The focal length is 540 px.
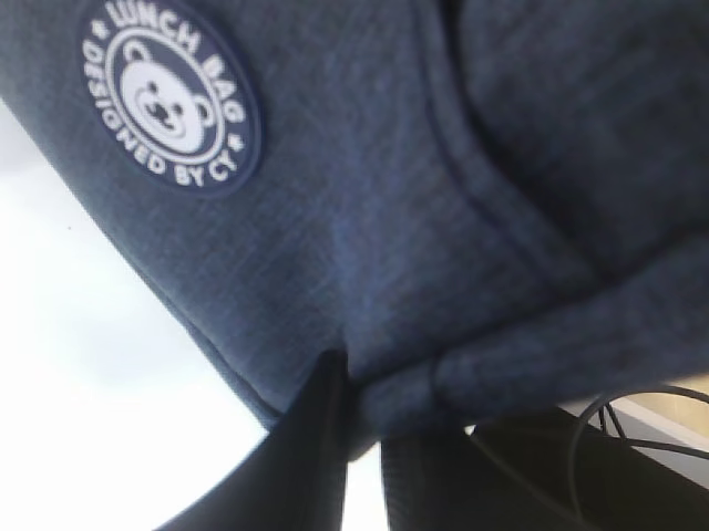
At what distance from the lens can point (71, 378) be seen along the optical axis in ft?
0.451

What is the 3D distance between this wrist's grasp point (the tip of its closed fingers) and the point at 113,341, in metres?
0.069

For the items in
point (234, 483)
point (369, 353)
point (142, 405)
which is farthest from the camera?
point (142, 405)

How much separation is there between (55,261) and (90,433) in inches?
1.74

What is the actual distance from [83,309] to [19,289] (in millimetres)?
16

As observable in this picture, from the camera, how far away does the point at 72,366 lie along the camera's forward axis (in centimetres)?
13.8

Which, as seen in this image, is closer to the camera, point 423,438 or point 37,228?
point 423,438

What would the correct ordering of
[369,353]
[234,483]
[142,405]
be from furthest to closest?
[142,405], [369,353], [234,483]

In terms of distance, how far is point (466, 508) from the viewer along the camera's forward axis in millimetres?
65

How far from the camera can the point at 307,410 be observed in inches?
3.56

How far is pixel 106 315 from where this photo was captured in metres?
0.142

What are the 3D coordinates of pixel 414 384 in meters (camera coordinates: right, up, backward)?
(0.010, -0.024, -0.094)

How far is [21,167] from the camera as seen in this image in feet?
0.459

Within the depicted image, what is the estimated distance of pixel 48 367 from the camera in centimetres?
13.7

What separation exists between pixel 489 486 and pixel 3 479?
0.119m

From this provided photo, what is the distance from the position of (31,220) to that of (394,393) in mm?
104

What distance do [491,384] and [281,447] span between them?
0.034 meters

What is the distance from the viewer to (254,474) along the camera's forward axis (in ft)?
0.239

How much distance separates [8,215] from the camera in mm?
137

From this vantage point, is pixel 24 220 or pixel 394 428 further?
pixel 24 220

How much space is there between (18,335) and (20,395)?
0.014 m

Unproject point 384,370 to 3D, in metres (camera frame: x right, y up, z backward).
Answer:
(0.006, -0.023, -0.102)

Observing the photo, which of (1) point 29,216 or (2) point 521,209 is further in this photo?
(1) point 29,216

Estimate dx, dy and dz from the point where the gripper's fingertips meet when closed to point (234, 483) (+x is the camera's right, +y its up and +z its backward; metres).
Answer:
(-0.018, 0.005, 0.049)

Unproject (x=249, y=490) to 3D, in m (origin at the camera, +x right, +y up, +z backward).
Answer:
(-0.013, -0.031, -0.069)

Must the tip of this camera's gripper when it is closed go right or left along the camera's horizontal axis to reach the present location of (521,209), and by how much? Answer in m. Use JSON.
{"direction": "right", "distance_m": 0.022}
